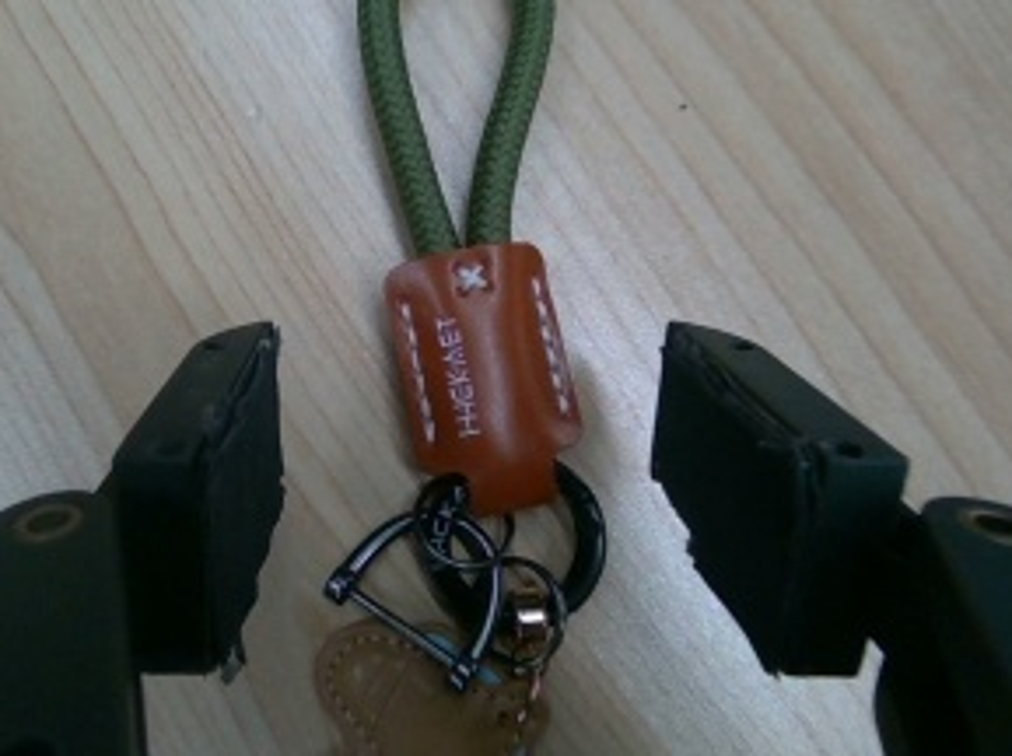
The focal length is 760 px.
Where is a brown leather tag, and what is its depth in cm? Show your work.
Pixel: (481, 355)
Opposite edges: (460, 250), (511, 507)
Apparent span = √((511 - 460)² + (507 - 250)²) = 262 px
Real span ≈ 3.9 cm
Distance = focal length × real span / apparent span = 760 × 3.9 / 262 = 11.3 cm
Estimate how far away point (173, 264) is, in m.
0.13
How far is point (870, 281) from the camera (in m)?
0.13
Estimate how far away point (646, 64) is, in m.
0.13
